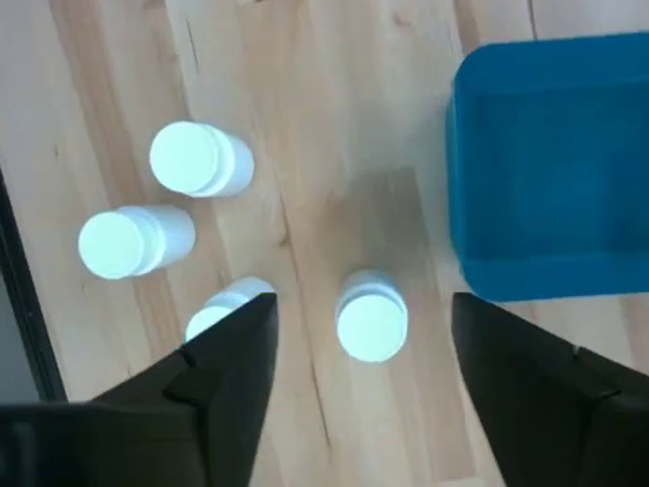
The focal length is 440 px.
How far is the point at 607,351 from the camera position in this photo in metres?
0.283

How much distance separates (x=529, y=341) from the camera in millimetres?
77

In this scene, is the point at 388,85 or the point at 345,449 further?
the point at 345,449

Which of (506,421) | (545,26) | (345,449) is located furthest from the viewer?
(345,449)

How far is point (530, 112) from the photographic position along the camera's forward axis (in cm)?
26.9

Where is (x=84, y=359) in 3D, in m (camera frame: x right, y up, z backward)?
(-0.170, -0.082, -0.313)

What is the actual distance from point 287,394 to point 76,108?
0.785ft

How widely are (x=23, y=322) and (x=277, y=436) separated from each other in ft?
0.649

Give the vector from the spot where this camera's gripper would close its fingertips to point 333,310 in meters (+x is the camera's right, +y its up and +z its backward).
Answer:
(-0.006, -0.027, -0.186)

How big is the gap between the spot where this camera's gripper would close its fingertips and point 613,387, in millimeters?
56

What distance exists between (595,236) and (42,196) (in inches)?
14.47

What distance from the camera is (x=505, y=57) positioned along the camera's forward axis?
8.60 inches

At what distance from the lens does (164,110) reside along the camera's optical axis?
0.947ft

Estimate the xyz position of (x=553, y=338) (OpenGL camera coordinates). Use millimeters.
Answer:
(41, -17, -78)

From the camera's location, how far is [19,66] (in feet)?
0.961

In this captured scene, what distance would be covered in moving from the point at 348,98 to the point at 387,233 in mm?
90

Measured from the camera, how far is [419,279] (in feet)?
0.946

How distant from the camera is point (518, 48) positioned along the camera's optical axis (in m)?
0.210

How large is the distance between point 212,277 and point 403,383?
0.484ft

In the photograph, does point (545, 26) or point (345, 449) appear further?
point (345, 449)

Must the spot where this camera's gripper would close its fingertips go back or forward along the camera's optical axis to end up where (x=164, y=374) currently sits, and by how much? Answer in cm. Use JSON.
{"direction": "back", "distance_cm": 4.3}

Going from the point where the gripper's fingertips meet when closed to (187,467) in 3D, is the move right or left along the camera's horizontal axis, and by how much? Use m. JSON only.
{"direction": "left", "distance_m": 0.030}

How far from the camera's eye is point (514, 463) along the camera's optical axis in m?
0.078

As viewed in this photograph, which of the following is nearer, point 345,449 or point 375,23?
point 375,23

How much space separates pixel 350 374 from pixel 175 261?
0.141 meters

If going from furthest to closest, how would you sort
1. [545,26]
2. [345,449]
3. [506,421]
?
[345,449], [545,26], [506,421]

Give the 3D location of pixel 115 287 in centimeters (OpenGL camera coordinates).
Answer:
(-14.4, -3.0, -30.5)
